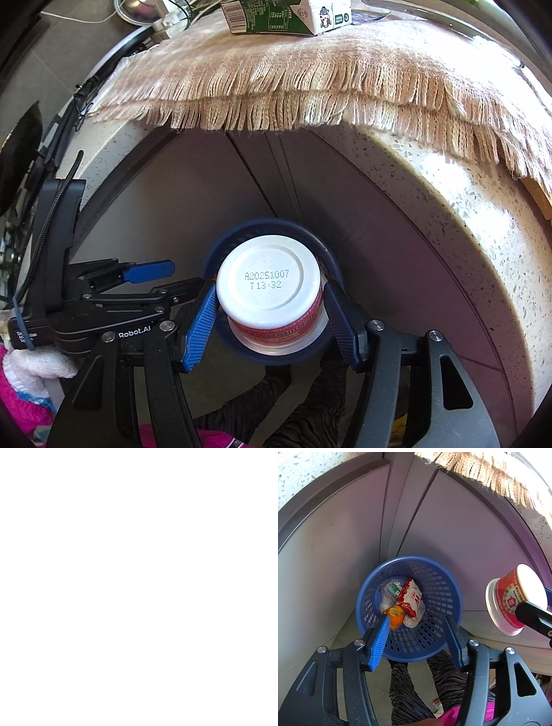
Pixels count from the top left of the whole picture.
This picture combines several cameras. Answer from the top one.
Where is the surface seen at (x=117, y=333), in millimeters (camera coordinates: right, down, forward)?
(-64, 43, 62)

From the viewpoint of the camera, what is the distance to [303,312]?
9.2 centimetres

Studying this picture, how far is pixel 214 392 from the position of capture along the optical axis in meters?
0.73

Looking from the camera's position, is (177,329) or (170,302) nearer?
(177,329)

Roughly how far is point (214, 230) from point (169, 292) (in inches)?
11.21

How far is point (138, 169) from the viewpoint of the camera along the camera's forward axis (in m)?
0.21

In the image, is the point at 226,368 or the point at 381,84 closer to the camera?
the point at 381,84

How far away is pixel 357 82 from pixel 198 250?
0.42 m

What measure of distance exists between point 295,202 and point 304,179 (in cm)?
17.7

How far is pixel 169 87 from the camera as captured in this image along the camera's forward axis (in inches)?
5.60

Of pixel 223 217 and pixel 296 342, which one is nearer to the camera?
pixel 296 342

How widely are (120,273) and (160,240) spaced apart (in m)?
0.18

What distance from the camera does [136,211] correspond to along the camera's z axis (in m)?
0.26

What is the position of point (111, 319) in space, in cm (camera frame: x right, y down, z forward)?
(-9.2, 5.2, 8.7)

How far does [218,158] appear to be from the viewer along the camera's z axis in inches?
11.31

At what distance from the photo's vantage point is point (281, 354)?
11.5 centimetres

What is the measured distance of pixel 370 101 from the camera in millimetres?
85
